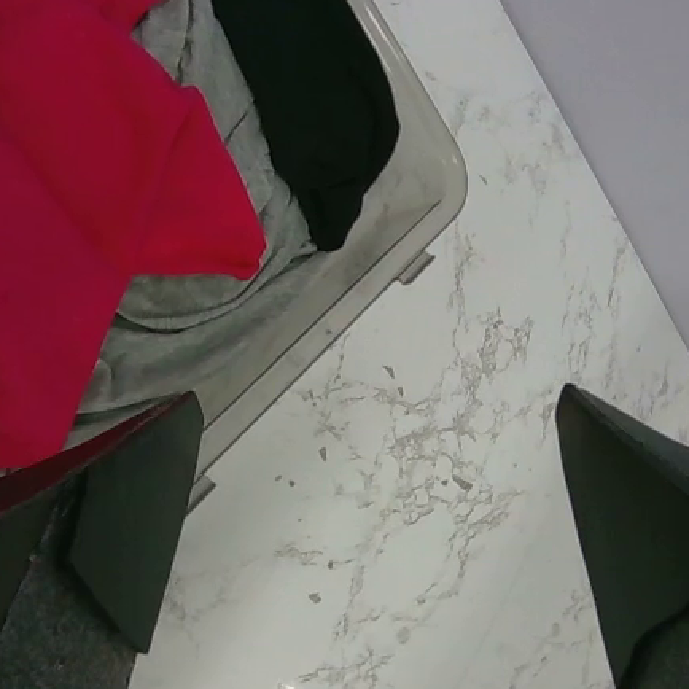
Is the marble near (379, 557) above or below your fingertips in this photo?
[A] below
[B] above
A

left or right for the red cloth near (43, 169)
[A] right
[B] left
B

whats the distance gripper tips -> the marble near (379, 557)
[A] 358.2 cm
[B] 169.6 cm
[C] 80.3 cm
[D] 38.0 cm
D

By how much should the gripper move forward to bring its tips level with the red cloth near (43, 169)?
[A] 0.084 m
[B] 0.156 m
B

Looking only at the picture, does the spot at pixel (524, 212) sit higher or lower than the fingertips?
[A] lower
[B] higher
B

